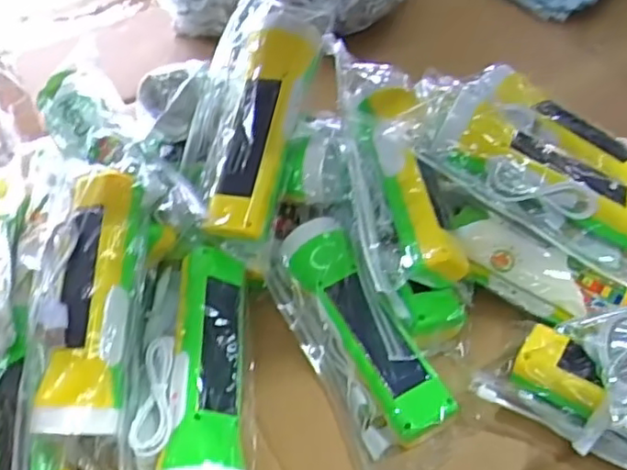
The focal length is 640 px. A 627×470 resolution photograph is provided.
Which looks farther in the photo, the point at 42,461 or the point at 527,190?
the point at 527,190

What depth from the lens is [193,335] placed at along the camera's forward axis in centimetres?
41.6

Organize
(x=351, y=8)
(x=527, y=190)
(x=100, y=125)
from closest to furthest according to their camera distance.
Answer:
1. (x=527, y=190)
2. (x=100, y=125)
3. (x=351, y=8)

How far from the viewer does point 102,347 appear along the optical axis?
0.401 metres

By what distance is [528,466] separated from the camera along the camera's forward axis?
0.394 m

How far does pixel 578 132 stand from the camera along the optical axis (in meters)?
0.510

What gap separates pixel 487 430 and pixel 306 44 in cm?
29.9

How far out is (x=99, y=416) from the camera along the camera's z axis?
15.26 inches

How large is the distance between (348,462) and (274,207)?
176 mm

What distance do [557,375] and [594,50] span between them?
412mm

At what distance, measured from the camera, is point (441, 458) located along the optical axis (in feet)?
1.294

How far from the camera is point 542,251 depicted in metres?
0.438

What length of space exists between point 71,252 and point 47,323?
0.047 meters

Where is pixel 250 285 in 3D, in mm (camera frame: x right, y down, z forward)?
(-47, 37, 478)

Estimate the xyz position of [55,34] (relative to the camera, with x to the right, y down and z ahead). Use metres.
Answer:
(-0.315, -0.245, 0.801)

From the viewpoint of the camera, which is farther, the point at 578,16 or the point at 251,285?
the point at 578,16

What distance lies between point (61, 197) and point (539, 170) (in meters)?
0.331

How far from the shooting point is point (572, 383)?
0.383 m

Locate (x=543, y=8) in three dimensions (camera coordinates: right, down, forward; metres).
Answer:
(0.243, -0.239, 0.665)

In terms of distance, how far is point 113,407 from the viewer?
0.389 metres

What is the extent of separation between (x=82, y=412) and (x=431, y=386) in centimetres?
21.1

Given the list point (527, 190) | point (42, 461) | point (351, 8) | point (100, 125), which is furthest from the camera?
point (351, 8)

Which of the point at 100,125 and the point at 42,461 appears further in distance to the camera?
the point at 100,125
